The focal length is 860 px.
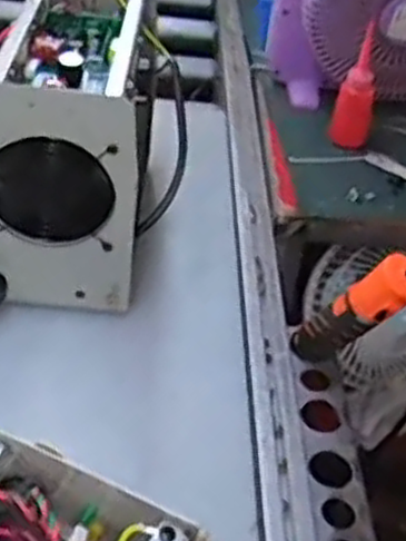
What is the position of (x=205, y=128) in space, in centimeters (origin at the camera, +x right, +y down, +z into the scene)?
(0.3, -19.3, 115.1)

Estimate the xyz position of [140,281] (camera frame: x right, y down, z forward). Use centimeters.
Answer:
(-6.3, 1.0, 88.4)

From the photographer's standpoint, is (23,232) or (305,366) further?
(305,366)

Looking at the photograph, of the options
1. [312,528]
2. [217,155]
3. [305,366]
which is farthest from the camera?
[217,155]

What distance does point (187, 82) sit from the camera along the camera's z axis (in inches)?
55.88

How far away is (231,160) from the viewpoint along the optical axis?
3.608ft

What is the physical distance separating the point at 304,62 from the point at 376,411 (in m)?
0.51

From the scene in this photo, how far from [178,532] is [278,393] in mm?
411

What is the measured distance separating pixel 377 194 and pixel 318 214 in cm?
8.8

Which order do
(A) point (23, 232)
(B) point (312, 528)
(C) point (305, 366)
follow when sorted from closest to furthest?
(B) point (312, 528), (A) point (23, 232), (C) point (305, 366)

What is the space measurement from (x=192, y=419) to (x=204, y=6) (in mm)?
1074

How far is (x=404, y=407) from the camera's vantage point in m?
1.28

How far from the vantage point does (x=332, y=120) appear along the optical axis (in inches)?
43.99

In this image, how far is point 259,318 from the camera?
87.6 cm

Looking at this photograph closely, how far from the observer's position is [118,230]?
78.9 cm

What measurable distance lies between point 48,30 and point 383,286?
42.8 centimetres

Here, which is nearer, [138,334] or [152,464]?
[152,464]

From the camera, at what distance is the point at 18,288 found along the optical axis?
833mm

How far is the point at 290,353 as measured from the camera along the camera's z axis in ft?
2.80

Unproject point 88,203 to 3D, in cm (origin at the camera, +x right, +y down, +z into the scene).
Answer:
(-10.2, -6.0, 76.6)

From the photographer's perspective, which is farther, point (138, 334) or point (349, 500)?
point (138, 334)

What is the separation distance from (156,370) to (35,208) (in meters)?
0.19

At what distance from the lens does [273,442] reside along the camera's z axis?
747mm
